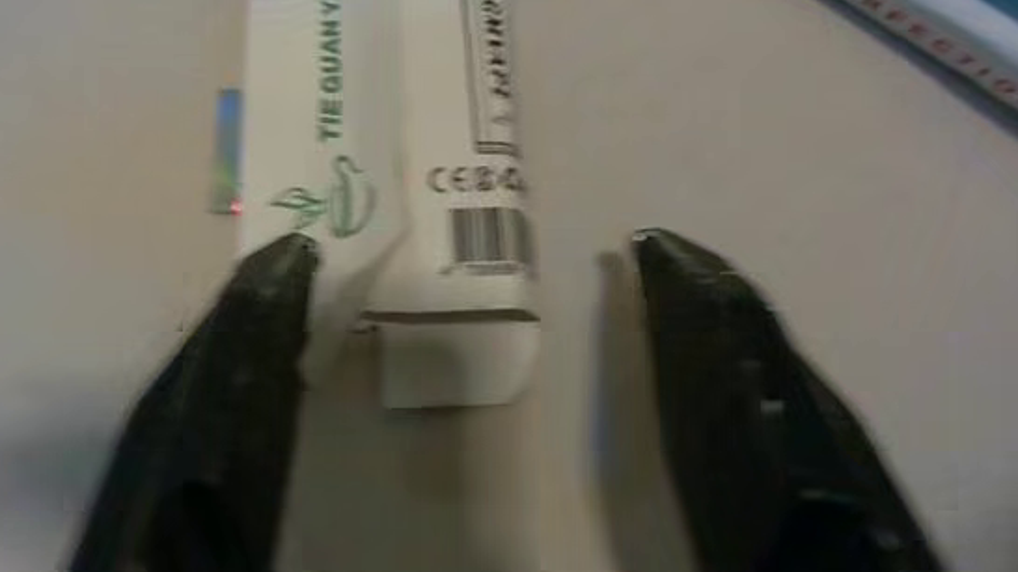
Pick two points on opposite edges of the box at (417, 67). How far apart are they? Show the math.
Physical span ≈ 4.3 cm
Endpoints: (245, 80), (510, 61)
Apparent span = √((510 − 245)² + (80 − 61)²) = 266 px
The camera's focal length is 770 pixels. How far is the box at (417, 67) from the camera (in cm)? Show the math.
Distance from the camera = focal length × physical span / apparent span = 770 × 4.3 / 266 = 12.4 cm
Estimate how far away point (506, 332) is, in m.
0.110
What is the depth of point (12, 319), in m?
0.118
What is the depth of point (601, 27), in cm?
12.9
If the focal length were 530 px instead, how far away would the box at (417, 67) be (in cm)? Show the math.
Distance from the camera = focal length × physical span / apparent span = 530 × 4.3 / 266 = 8.6 cm
